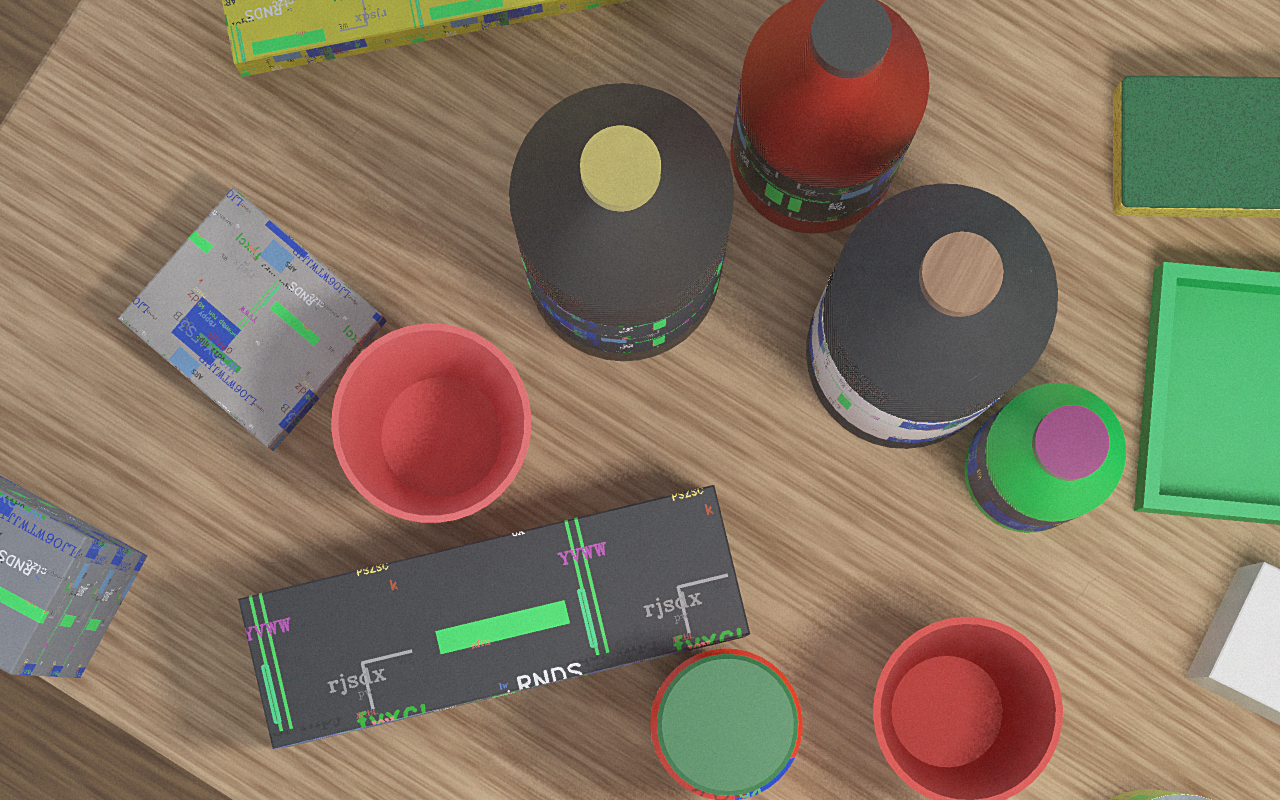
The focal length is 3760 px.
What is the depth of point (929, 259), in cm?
138.6
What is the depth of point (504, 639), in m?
1.62
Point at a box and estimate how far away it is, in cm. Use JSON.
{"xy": [253, 319], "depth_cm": 166.9}
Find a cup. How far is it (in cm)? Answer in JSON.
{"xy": [968, 710], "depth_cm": 167.8}
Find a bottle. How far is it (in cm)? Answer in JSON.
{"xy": [622, 219], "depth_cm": 141.4}
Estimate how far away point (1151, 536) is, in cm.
168.8
